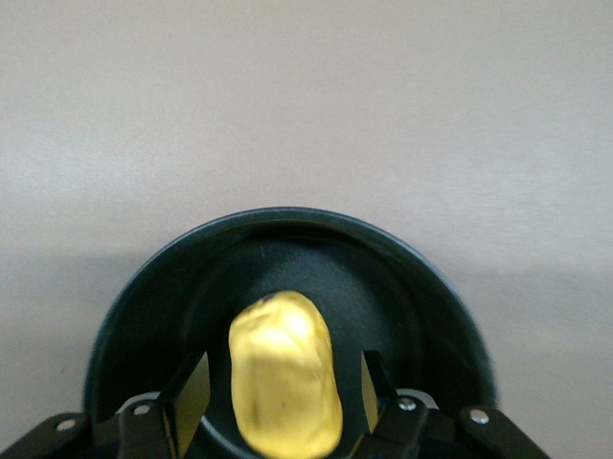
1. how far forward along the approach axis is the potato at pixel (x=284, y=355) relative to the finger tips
approx. 2.3 cm
